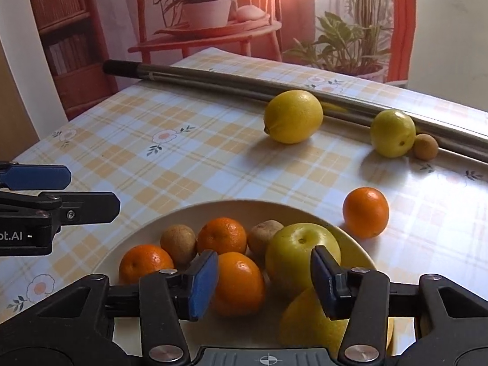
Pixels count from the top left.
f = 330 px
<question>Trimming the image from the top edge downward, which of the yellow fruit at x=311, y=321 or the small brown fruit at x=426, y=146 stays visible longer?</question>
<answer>the yellow fruit</answer>
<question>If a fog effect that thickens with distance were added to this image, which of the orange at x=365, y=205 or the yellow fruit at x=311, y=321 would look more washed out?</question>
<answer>the orange</answer>
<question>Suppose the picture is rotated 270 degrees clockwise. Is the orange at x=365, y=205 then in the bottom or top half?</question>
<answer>top</answer>
